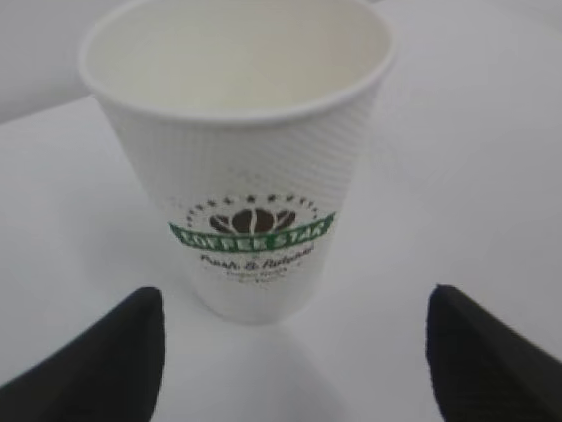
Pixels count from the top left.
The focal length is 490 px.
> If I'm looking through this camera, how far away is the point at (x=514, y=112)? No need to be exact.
0.31 meters
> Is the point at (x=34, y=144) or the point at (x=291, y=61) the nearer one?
the point at (x=291, y=61)
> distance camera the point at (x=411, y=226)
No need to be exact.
0.24 meters
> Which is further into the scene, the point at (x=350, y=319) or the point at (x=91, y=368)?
the point at (x=350, y=319)
